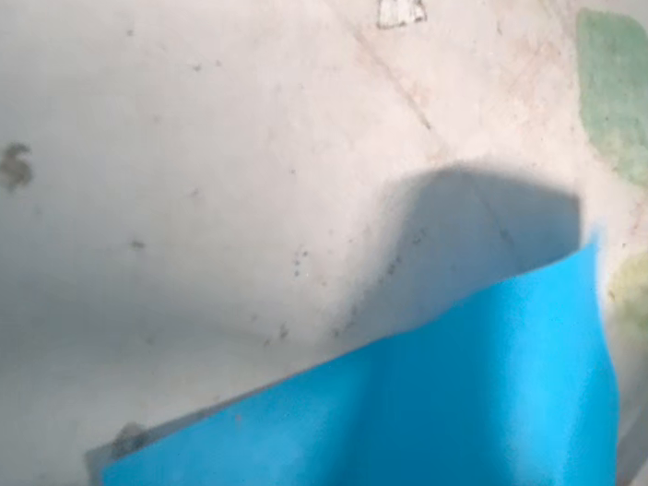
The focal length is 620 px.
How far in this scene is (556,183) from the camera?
0.399ft

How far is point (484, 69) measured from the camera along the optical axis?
4.29 inches

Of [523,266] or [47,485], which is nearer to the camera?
[47,485]

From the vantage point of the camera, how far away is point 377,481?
9.8cm

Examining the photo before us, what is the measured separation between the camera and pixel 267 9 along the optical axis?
0.090 meters

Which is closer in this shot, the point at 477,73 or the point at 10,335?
the point at 10,335

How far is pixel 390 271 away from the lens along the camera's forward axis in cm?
10.5

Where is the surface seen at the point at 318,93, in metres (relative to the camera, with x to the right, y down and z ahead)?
(0.000, -0.021, 0.095)

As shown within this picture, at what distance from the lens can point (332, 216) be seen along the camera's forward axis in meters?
0.099

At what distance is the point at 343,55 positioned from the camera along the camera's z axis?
0.096m

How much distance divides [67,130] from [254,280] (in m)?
0.030

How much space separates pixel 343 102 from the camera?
9.7 cm

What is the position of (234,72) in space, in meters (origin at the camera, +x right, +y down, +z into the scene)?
(-0.012, -0.022, 0.089)

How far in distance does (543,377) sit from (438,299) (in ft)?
0.074

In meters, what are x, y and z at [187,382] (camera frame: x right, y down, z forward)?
(-0.017, 0.017, 0.092)

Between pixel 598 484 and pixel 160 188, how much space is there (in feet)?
0.316

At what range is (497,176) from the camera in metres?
0.114

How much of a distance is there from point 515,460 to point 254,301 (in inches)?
1.88

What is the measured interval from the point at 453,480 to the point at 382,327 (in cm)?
2.5

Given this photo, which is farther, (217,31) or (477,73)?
(477,73)

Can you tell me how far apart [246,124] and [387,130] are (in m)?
0.024
